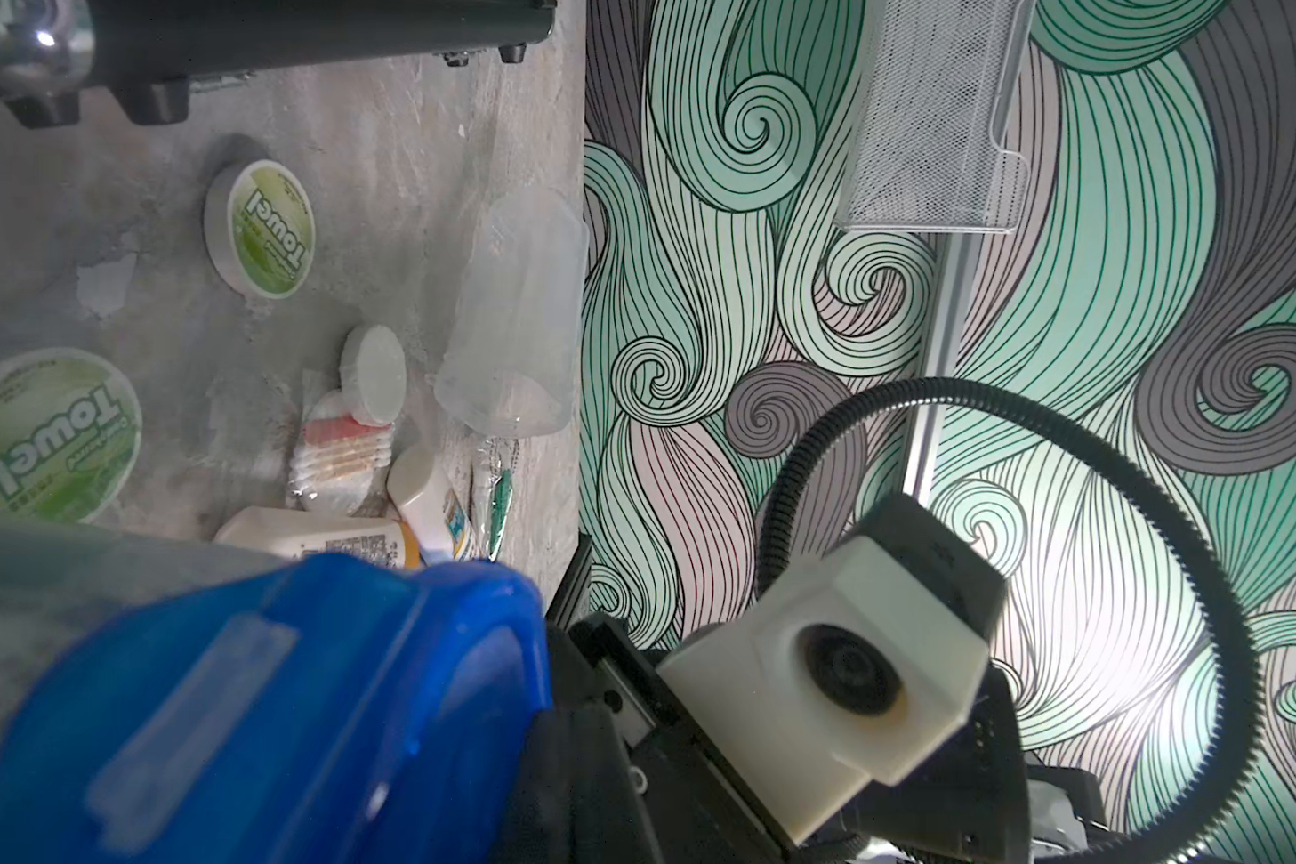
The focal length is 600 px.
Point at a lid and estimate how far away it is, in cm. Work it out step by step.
Pixel: (371, 367)
Opposite edges: (373, 325), (373, 424)
Apparent size = 424 - 325 = 99 px
Physical size: about 4.3 cm
Distance from the camera = focal length * physical size / apparent size = 600 * 4.3 / 99 = 26.1 cm
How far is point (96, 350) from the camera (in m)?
0.167
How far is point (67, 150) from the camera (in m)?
0.155
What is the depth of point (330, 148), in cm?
25.0
